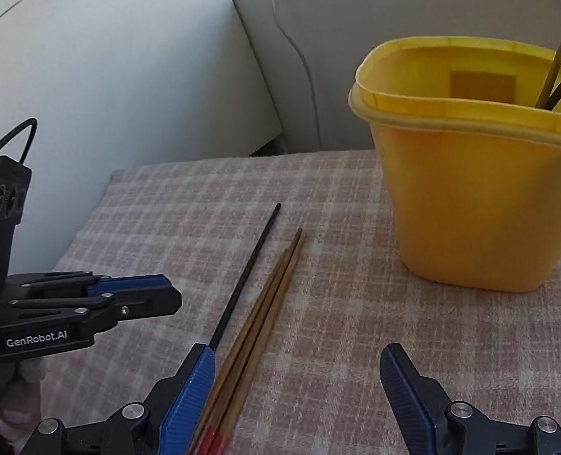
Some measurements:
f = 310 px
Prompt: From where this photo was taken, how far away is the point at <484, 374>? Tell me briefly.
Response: 5.5 inches from the camera.

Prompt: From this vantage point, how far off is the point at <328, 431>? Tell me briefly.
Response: I'd estimate 5.9 inches.

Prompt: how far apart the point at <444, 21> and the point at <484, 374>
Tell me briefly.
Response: They're about 12.2 inches apart.

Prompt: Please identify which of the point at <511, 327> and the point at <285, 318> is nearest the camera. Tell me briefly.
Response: The point at <511, 327> is nearer.

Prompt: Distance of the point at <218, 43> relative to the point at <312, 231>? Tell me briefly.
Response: ~16.3 inches

